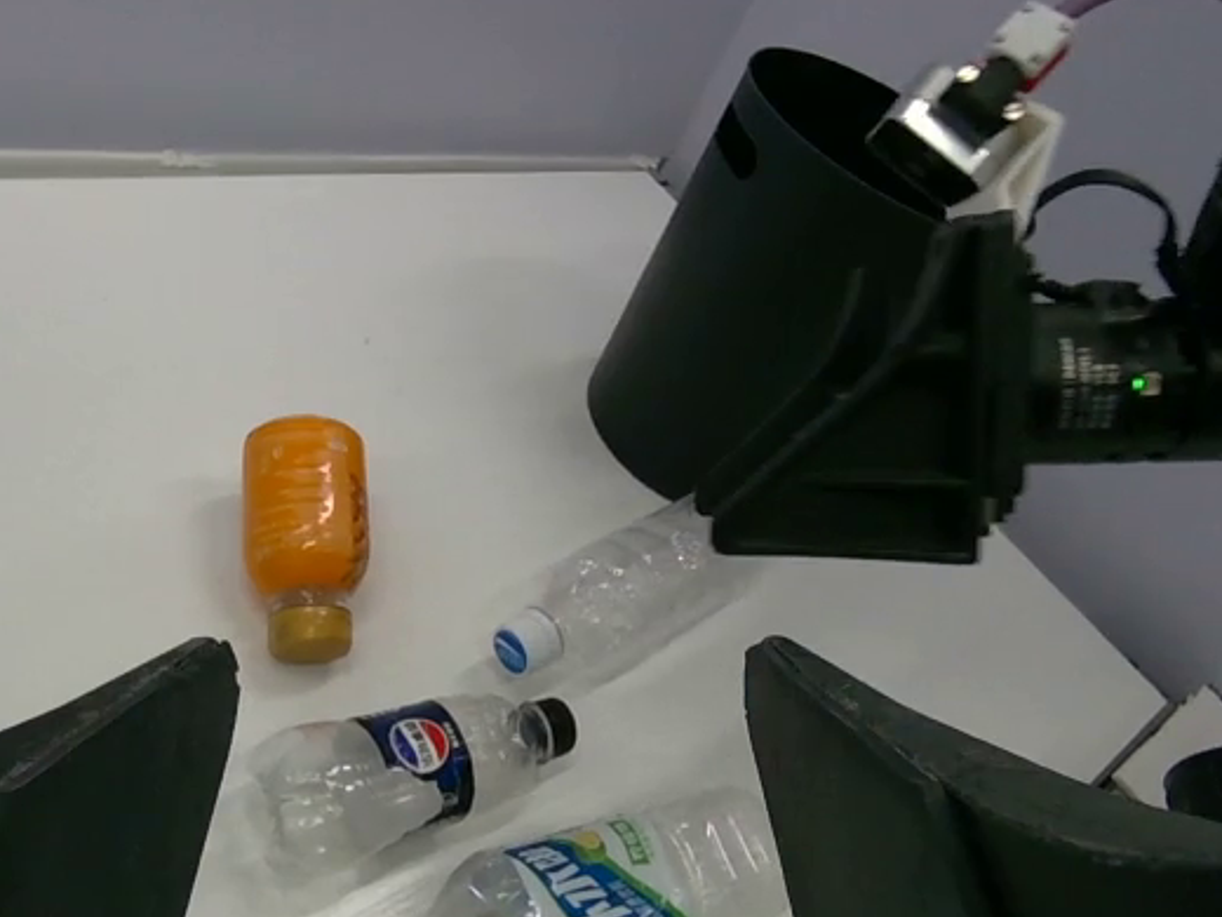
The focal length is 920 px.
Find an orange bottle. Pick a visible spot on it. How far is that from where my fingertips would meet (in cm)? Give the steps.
Where the fingertips would meet: at (490, 644), depth: about 14.9 cm
Orange bottle: at (301, 462), depth: about 45.8 cm
Ahead = object depth - fingertip depth = 45.8 - 14.9 = 30.9 cm
Right of the fingertips: about -10.6 cm
Down from the fingertips: about -5.7 cm
Total distance = sqrt(ahead^2 + right^2 + down^2) = sqrt(30.9^2 + (-10.6)^2 + (-5.7)^2) = 33.2 cm
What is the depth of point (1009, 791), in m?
0.081
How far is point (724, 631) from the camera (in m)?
0.585
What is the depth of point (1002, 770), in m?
0.087
